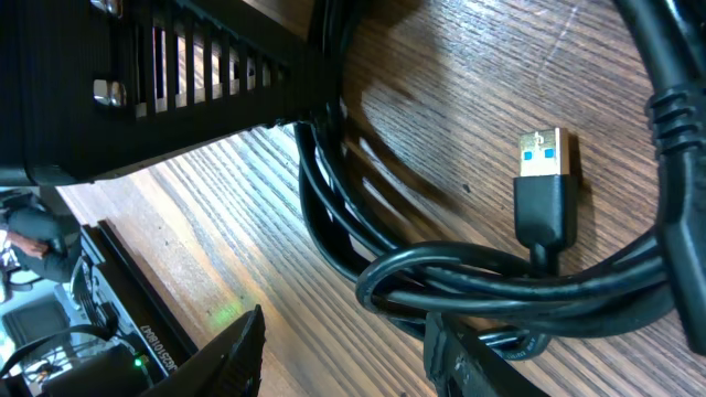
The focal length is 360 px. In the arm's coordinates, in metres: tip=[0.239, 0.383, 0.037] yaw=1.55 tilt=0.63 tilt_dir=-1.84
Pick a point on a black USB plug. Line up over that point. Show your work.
Black USB plug: pixel (545, 183)
Spot straight below the gripper: (388, 294)
Offset right in the picture ≈ 0.036 m
Offset up in the picture ≈ 0.038 m
Picture right, in the arm's axes = (cos(yaw), sin(yaw)) = (cos(1.55), sin(1.55)) = (0.021, 1.000)
Picture up, in the arm's axes = (-sin(yaw), cos(yaw)) = (-1.000, 0.021)
Move = offset right × picture right + offset up × picture up = 0.036 × (0.021, 1.000) + 0.038 × (-1.000, 0.021) = (-0.037, 0.037) m
Goal = tip + move = (0.239, 0.383) + (-0.037, 0.037) = (0.202, 0.420) m
Distance to move = √((-0.037)² + 0.037²) = 0.052 m
Lined up before the move (within 0.02 m)? 0.052 ≥ 0.02, so no
